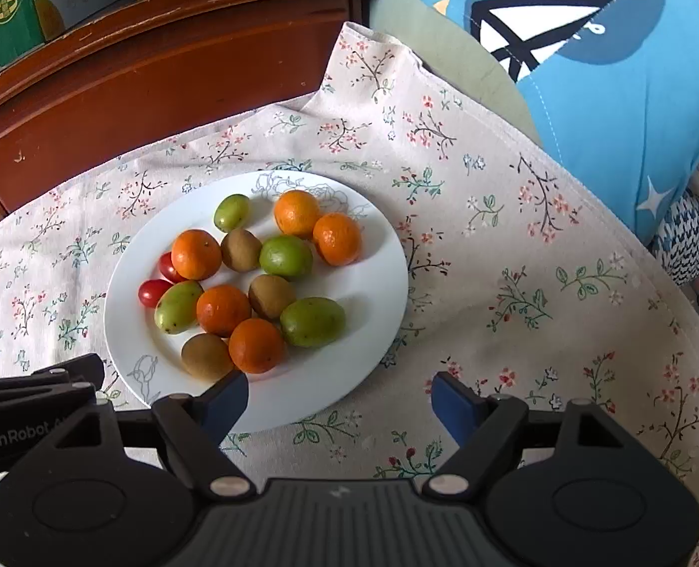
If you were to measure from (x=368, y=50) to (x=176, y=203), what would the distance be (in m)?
0.21

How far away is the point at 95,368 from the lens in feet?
0.47

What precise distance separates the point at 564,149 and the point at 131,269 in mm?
290

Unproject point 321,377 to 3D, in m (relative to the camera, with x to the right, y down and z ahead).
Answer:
(-0.015, 0.050, 0.193)

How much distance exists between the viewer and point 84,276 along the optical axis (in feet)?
0.82

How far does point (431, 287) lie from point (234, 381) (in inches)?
6.09

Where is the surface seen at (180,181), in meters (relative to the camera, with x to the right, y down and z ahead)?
(-0.150, -0.092, 0.298)

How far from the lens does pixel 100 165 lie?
31.5 cm

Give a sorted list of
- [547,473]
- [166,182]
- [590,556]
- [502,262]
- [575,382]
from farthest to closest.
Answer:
[166,182]
[502,262]
[575,382]
[547,473]
[590,556]

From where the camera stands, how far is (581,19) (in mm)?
121

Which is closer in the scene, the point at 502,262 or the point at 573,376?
the point at 573,376

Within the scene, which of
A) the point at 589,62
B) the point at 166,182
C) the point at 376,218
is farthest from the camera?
the point at 166,182

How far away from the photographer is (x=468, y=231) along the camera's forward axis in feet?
0.85

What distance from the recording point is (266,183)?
284mm

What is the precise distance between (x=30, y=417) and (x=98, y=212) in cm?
28.2

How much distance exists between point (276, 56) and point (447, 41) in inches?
6.87

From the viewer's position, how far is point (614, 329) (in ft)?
0.58

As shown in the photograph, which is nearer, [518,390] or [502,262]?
[518,390]

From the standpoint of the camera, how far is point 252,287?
20.8 cm

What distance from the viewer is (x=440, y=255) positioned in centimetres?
25.5

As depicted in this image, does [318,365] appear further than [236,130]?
No

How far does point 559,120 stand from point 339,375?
184mm

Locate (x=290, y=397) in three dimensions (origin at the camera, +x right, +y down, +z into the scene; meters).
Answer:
(-0.030, 0.059, 0.186)
